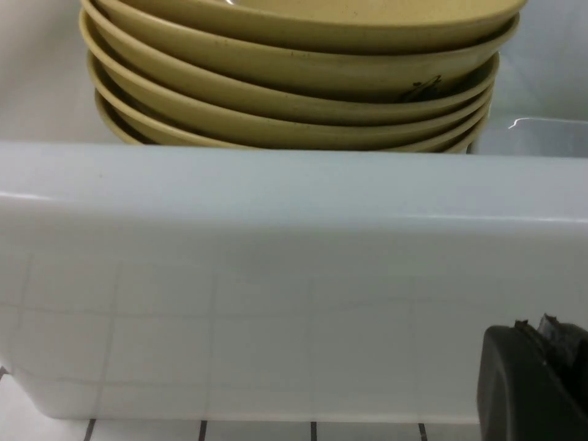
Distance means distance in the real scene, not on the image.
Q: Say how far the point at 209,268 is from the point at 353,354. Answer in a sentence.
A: The straight-line distance between the point at 209,268 and the point at 353,354 is 7.3 cm.
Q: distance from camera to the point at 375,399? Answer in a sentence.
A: The range from the camera to the point at 375,399 is 21.8 cm.
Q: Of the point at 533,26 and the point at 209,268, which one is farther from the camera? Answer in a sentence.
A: Between the point at 209,268 and the point at 533,26, the one lying at greater depth is the point at 533,26.
